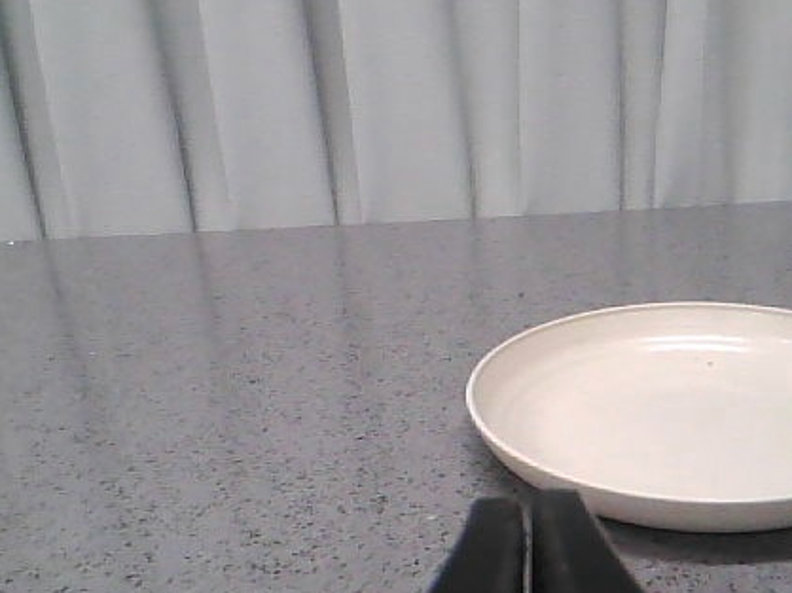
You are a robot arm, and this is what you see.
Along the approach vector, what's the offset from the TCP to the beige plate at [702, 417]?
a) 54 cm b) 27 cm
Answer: b
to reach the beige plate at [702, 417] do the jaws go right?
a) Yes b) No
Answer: a
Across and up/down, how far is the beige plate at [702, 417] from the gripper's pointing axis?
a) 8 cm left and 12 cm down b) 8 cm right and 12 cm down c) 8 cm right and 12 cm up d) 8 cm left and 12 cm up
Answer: b
